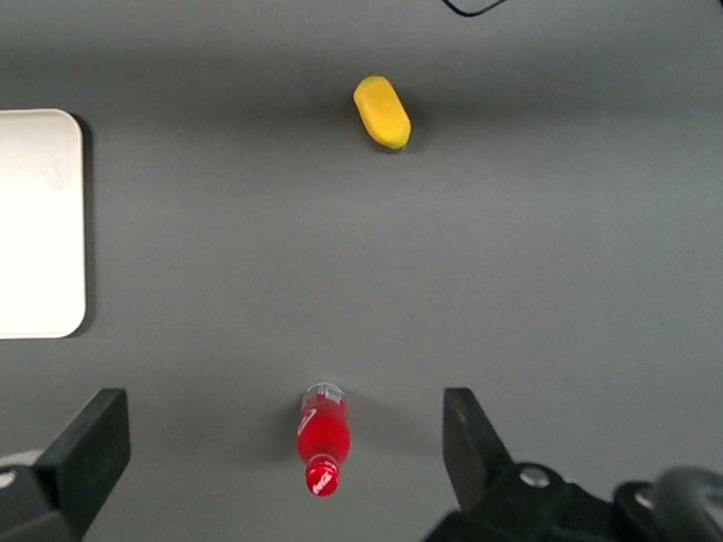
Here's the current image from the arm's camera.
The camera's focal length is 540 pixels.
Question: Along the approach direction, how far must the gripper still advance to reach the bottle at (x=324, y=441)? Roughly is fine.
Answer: around 0.30 metres

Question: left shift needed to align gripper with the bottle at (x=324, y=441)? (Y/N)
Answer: N

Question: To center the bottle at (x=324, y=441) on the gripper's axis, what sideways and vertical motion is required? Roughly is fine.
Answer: right: 0.02 metres, down: 0.19 metres

